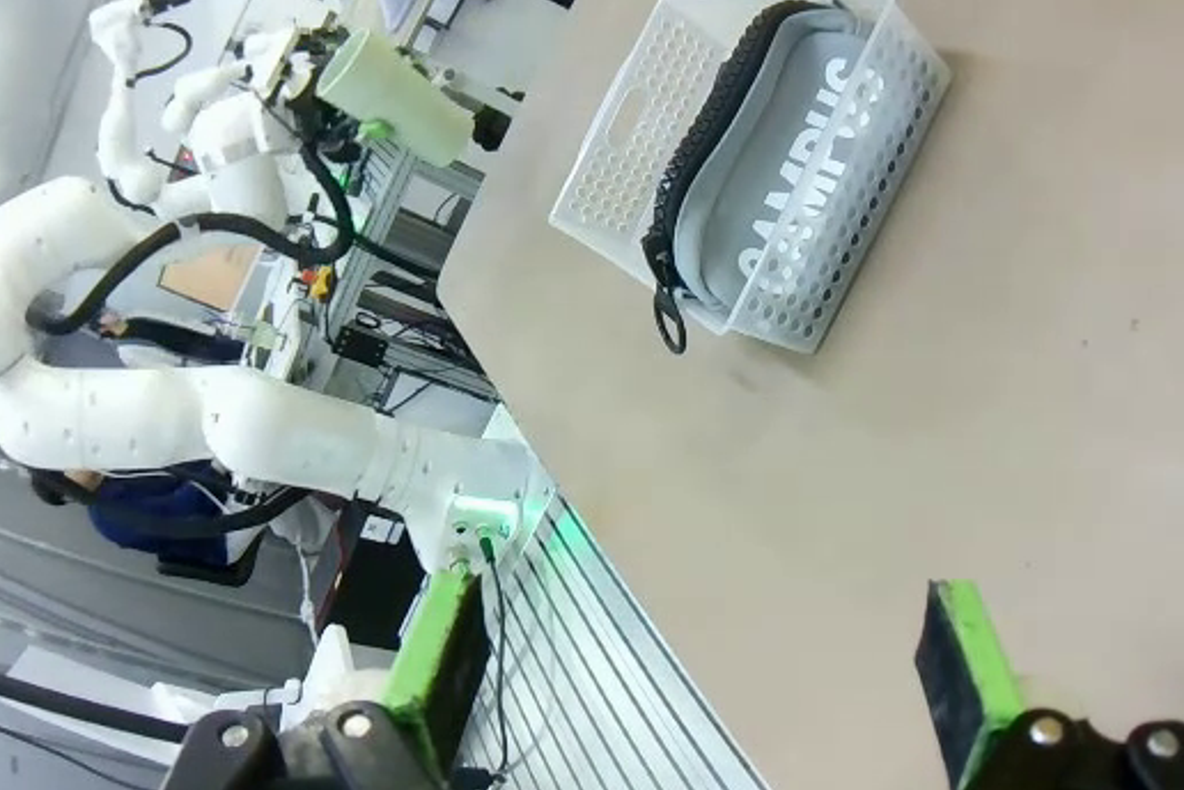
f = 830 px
Width of the cup please. Answer in centimeters. Just the number.
Answer:
8.7
If you stretched a string from the basket located at [675, 90] straight to the cup located at [391, 90], how long would it be? Answer in centimeters. Just the number.
Answer:
32.8
What distance is the cup from the camera at? Answer in centimeters. Just the number.
Answer:
81.2
